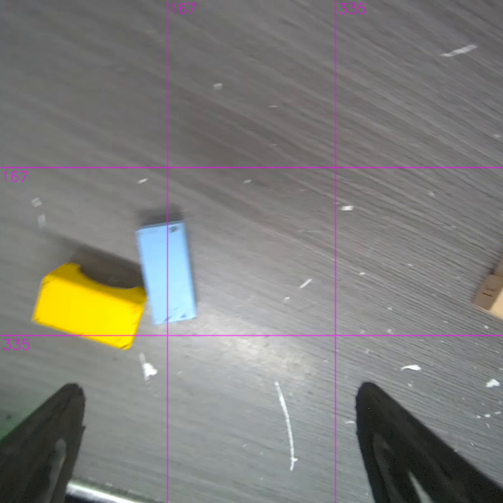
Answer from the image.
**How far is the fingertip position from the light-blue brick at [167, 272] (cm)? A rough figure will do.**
10

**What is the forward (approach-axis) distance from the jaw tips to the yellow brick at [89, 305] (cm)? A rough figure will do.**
7

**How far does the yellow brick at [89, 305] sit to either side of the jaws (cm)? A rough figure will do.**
left by 7

